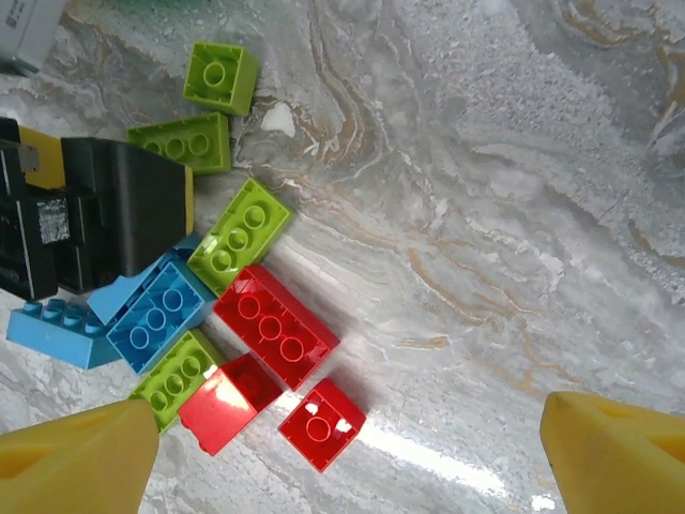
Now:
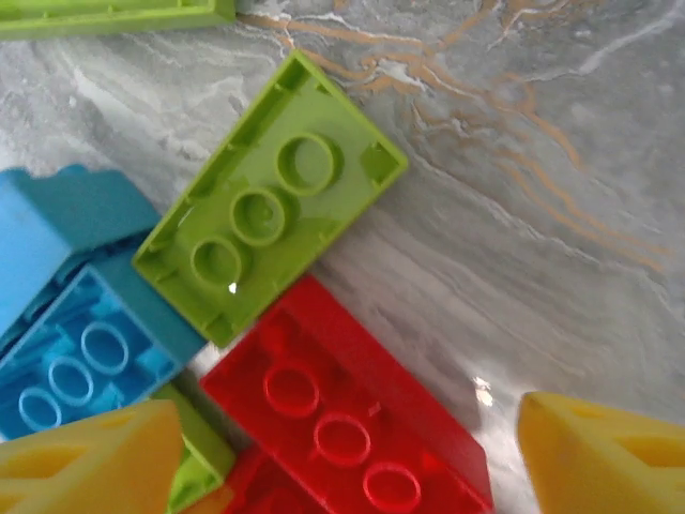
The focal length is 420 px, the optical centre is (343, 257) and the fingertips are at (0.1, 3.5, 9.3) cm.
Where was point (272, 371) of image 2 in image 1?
[241, 298]
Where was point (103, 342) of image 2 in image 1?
[172, 297]
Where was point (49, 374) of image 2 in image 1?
[146, 318]
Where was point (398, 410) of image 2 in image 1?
[294, 314]
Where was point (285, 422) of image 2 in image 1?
[246, 322]
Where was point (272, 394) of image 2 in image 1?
[240, 309]
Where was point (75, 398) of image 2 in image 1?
[156, 328]
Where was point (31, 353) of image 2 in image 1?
[139, 310]
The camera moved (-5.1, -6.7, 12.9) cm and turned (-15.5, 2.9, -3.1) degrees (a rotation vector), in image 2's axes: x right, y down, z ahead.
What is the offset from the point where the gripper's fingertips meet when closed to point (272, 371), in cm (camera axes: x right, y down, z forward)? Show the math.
Match in image 1: (241, 298)
Lens distortion: small
With the camera's turn undone = (241, 298) rotated by (15.5, -2.9, 3.1) degrees = (218, 177)
Shift in y = 177 - 371 = -194 px
Pixels from centre = 177 - 257 = -80 px
Depth = (focal length · move down - pixels from centre · move ahead) / shift = (420 · (-6.7) - (-80) · 12.9) / (-194) = (-2814 - (-1032)) / (-194) = -1782 / (-194) = 9.2 cm
Right of the camera = (x - centre x) · depth / focal length = (272 - 343) · 9.2 / 420 = -1.6 cm
Down from the camera = (y - centre y) · depth / focal length = (371 - 257) · 9.2 / 420 = 2.5 cm
Offset = (right, down, depth) - fingertips = (-1.6, 2.5, 9.2) - (0.1, 3.5, 9.3) = (-1.7, -1.0, -0.1) cm
Between the fingers? maybe
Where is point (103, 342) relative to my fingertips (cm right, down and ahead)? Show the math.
Match in image 1: (172, 297)
Lens distortion: small
With the camera's turn undone = (172, 297) rotated by (15.5, -2.9, 3.1) degrees = (145, 172)
Shift in y = 172 - 342 = -170 px
Pixels from centre = 172 - 257 = -85 px
Depth = (focal length · move down - pixels from centre · move ahead) / shift = (420 · (-6.7) - (-85) · 12.9) / (-170) = (-2814 - (-1096.5)) / (-170) = -1717.5 / (-170) = 10.1 cm
Right of the camera = (x - centre x) · depth / focal length = (103 - 343) · 10.1 / 420 = -5.8 cm
Down from the camera = (y - centre y) · depth / focal length = (342 - 257) · 10.1 / 420 = 2.0 cm
Offset = (right, down, depth) - fingertips = (-5.8, 2.0, 10.1) - (0.1, 3.5, 9.3) = (-5.9, -1.5, 0.8) cm
Between the fingers? no
